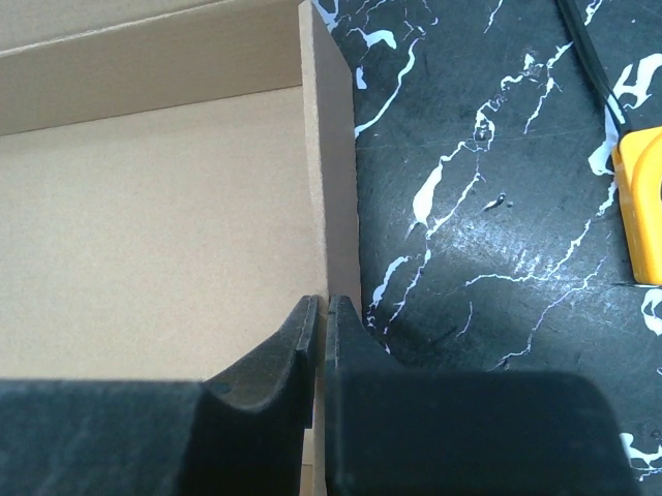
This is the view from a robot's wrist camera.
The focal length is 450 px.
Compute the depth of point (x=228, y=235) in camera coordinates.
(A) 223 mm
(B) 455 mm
(A)
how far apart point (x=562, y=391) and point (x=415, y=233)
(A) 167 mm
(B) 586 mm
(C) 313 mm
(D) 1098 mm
(A)
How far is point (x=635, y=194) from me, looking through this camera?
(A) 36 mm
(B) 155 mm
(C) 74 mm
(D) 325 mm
(B)
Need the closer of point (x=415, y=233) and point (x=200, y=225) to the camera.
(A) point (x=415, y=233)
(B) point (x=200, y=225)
(A)
